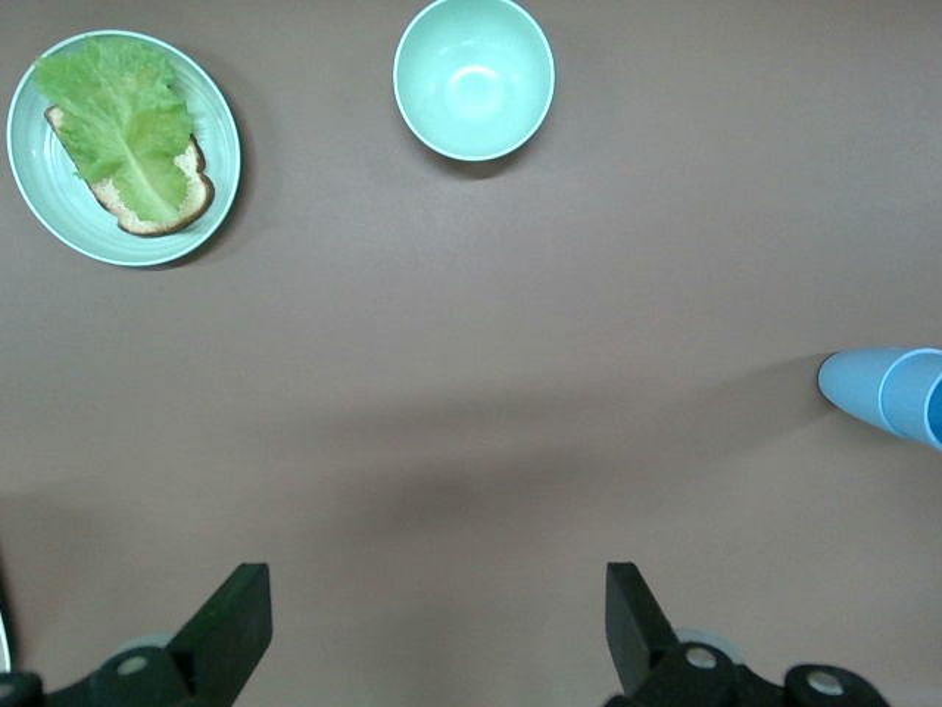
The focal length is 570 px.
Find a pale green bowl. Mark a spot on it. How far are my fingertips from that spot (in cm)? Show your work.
Where the fingertips would meet: pixel (439, 575), depth ~ 16.4 cm
Pale green bowl: pixel (473, 69), depth ~ 51.4 cm
Forward = object depth - fingertip depth = 51.4 - 16.4 = 35.0 cm
Right of the fingertips ~ 0.8 cm
Down from the fingertips ~ -32.5 cm
Total distance = sqrt(forward**2 + right**2 + down**2) = sqrt(35.0**2 + 0.8**2 + (-32.5)**2) = 47.8 cm
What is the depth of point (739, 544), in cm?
60.6
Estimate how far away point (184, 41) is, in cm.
51.3
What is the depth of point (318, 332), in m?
0.556
